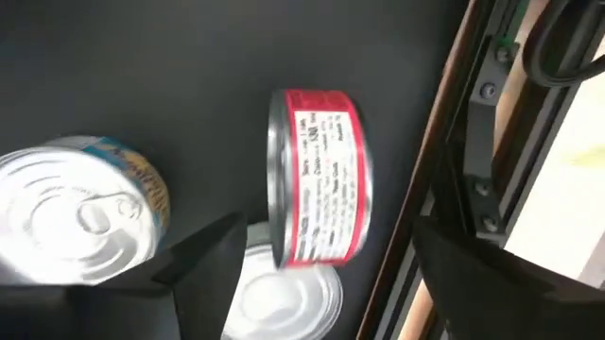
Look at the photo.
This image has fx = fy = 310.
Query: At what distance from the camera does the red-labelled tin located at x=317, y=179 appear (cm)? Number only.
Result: 10.8
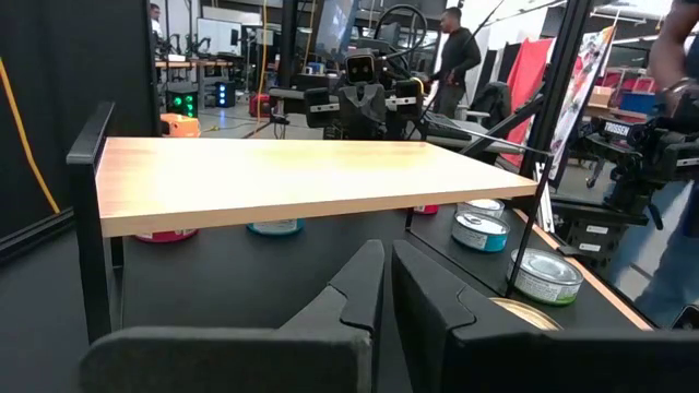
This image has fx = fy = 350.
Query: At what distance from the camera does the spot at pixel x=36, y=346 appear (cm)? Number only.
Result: 28.6
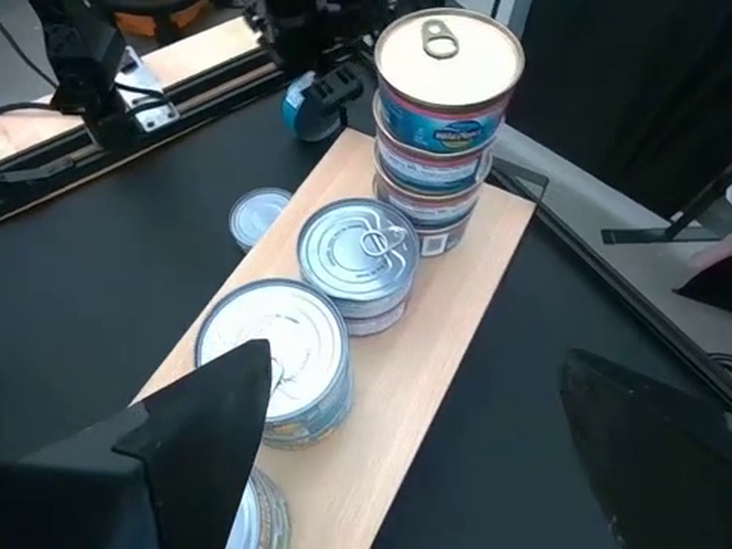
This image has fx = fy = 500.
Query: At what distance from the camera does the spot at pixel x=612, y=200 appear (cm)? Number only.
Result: 163.9
